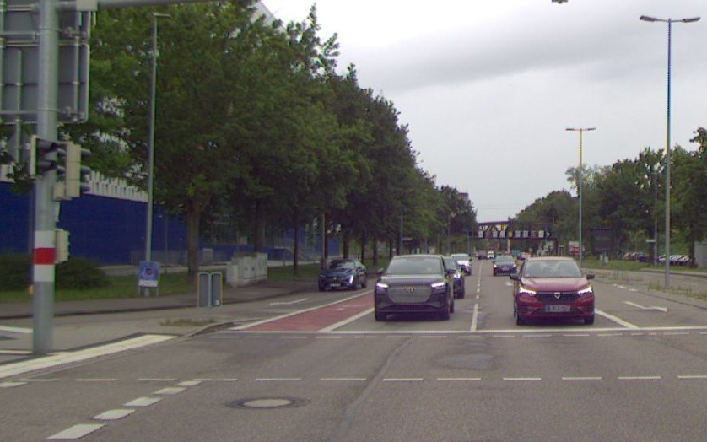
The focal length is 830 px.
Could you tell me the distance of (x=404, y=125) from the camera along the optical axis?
77.4 metres

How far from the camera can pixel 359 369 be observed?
1031cm

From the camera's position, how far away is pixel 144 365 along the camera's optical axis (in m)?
11.1

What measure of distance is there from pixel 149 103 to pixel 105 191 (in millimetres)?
30657

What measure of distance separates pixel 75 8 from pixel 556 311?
11.6 metres

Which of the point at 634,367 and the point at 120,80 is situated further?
the point at 120,80

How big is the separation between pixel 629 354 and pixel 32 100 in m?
9.67

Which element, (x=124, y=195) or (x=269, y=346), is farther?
(x=124, y=195)

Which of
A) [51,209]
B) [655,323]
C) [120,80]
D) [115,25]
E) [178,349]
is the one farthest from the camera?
[115,25]

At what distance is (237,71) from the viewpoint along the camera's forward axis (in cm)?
3334

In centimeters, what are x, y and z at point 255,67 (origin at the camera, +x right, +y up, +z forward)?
(-373, 585, 3431)

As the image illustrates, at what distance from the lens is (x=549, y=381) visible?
9.15 m

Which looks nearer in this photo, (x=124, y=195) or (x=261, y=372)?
(x=261, y=372)

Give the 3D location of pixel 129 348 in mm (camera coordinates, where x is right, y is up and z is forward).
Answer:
(-3299, -1861, 13347)

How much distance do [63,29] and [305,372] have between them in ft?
23.6

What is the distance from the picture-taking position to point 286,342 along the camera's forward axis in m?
14.0

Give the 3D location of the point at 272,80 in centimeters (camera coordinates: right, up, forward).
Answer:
(-327, 567, 3625)

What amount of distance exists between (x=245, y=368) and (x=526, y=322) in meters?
7.83

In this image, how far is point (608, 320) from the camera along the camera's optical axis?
16.7 m

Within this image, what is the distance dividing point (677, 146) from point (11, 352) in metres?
53.4

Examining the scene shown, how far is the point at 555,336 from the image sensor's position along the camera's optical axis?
13.7m

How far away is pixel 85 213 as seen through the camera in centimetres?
6024

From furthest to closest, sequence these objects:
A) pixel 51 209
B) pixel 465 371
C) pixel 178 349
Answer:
1. pixel 51 209
2. pixel 178 349
3. pixel 465 371
